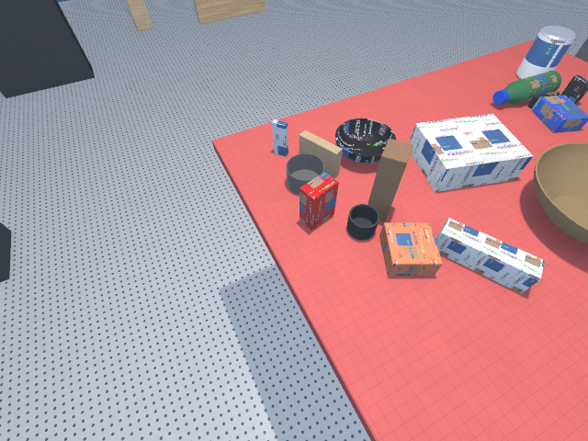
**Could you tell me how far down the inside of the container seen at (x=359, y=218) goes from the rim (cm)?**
Approximately 3.0 cm.

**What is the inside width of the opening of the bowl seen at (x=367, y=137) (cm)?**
Approximately 10.9 cm.

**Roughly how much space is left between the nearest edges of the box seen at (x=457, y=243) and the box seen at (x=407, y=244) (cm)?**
Approximately 0.6 cm.

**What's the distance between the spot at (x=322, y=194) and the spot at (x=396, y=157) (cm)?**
Approximately 11.7 cm.

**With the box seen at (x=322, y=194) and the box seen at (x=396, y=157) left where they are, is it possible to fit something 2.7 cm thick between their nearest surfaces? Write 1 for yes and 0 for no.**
1

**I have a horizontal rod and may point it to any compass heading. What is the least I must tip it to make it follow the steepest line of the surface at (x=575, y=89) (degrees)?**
Approximately 90°.

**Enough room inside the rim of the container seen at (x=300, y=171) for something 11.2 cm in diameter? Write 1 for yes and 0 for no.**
0

